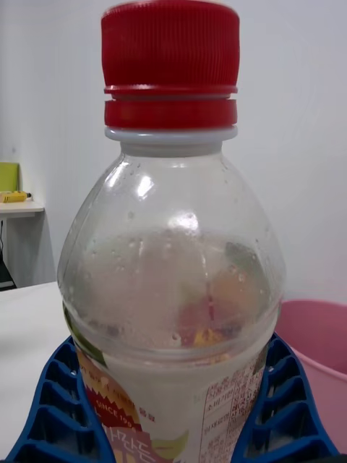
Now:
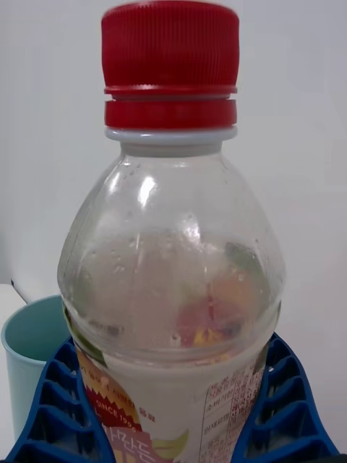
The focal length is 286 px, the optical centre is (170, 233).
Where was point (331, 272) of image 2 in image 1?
out of view
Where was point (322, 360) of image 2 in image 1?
out of view
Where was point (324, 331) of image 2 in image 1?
out of view
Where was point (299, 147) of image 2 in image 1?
out of view
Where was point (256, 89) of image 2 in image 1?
out of view
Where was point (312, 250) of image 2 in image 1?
out of view
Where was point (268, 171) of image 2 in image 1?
out of view
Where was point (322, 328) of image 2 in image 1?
out of view
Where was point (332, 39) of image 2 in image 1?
out of view
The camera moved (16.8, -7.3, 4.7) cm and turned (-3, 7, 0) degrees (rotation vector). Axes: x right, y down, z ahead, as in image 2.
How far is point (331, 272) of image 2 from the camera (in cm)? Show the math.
Same point in image 1: out of view, so can't triangulate
Depth ≈ 24.7 cm
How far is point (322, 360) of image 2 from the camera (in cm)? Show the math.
Same point in image 1: out of view, so can't triangulate
Depth ≈ 26.1 cm
